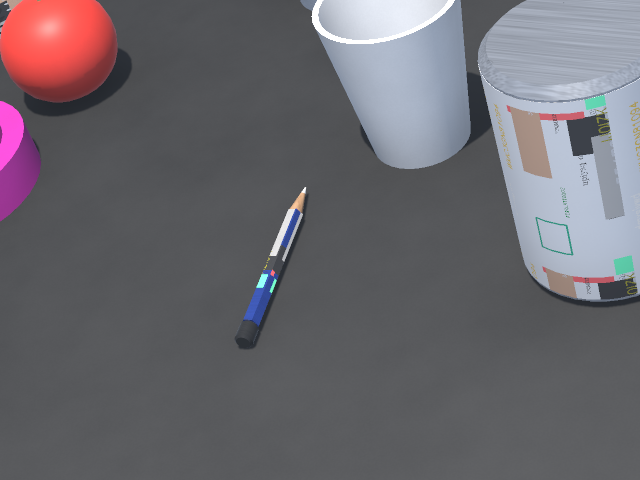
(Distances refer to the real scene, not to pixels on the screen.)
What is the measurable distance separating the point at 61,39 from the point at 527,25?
311 millimetres

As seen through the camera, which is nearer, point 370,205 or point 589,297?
point 589,297

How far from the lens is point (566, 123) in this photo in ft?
1.783

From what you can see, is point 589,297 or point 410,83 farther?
point 410,83

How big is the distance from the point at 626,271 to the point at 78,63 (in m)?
0.345

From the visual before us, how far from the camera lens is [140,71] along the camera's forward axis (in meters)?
0.838

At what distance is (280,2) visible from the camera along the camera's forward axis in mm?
856

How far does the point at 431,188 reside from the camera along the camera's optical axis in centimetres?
69.0

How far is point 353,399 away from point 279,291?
81 mm

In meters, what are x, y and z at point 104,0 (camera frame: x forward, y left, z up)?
(0.913, 0.133, 0.148)

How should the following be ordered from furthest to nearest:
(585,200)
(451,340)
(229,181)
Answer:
(229,181) > (451,340) > (585,200)

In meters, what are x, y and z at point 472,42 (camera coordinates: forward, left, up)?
(0.773, -0.080, 0.103)

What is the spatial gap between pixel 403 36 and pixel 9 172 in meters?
0.232

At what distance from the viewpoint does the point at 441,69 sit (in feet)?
2.191

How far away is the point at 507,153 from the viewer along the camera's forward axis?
0.576 m

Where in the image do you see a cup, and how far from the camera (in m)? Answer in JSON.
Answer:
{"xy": [401, 74], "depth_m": 0.661}

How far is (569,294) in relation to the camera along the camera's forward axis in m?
0.605

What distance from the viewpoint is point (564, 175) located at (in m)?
0.561
